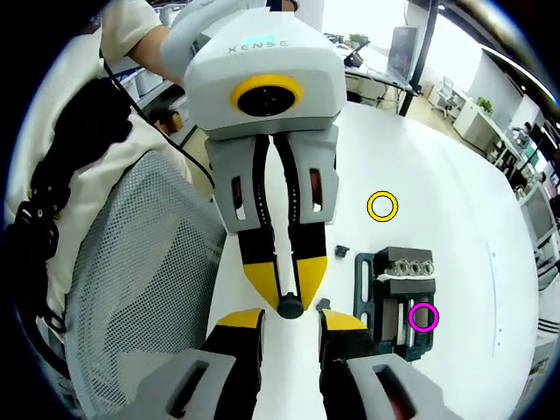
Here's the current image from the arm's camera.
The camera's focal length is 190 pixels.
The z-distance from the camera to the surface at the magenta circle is 177 mm.
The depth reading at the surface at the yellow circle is 288 mm.
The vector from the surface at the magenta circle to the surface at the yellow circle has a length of 192 mm.
